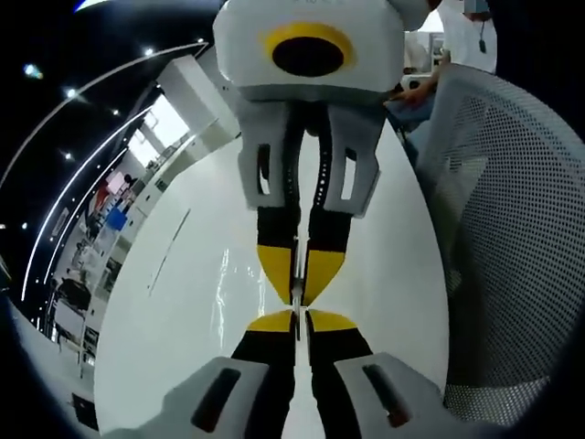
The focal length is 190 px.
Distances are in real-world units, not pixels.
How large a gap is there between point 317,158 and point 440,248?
280 millimetres

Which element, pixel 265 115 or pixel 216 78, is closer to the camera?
pixel 265 115

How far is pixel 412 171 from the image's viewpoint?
0.784ft

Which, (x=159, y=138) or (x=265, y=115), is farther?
(x=159, y=138)

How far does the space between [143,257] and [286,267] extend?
69.5 centimetres

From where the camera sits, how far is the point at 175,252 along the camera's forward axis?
41.6cm

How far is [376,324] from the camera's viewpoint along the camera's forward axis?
15.0cm

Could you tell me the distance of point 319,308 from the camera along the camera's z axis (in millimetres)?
186

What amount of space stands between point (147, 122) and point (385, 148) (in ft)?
18.494

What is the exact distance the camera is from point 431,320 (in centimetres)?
12.4

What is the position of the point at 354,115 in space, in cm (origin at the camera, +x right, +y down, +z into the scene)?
(3.0, -5.6, 8.8)

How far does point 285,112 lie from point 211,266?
29.9 cm

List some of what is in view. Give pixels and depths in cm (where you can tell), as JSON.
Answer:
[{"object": "table", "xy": [183, 320], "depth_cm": 25.9}, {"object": "mesh chair", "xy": [512, 229]}, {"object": "bag", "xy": [233, 293], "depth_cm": 25.1}]

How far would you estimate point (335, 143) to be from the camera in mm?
97

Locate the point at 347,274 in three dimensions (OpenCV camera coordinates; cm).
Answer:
(5.4, 5.7, 19.7)

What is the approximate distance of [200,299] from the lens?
0.272 m

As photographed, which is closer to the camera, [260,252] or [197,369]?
[260,252]

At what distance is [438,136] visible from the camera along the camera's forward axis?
0.183 m
